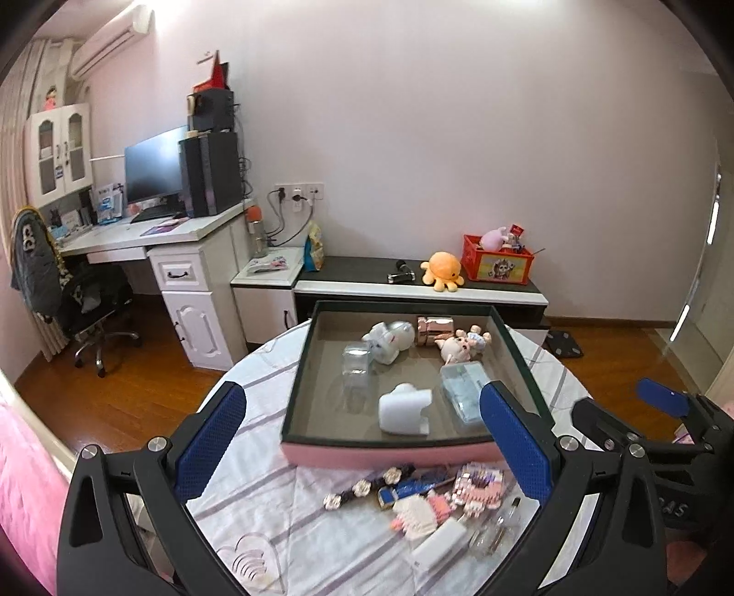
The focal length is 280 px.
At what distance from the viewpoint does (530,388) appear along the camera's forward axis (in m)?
0.281

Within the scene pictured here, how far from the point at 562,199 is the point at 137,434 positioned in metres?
2.452

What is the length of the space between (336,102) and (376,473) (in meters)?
1.377

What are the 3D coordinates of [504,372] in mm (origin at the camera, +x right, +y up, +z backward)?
(201, -100, -350)

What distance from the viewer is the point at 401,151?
1185 millimetres

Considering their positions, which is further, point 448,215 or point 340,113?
point 448,215

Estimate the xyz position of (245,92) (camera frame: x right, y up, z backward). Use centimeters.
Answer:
(-57.0, 103.8, -103.3)

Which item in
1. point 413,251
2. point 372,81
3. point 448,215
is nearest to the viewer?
point 372,81

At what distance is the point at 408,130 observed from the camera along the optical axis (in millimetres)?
1127

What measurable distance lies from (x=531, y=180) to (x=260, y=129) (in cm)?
140.1

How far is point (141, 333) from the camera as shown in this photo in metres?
1.450

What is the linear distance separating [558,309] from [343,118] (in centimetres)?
172.3

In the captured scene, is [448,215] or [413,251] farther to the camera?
[413,251]

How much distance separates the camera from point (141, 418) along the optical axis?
3.100 ft

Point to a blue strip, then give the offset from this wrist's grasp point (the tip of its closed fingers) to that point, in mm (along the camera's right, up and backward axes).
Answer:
(415, 489), offset (53, -144, -91)

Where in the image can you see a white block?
(438, 546)

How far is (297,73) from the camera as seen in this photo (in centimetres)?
98.6

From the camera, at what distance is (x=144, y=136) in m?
1.114

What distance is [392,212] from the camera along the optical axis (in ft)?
4.410
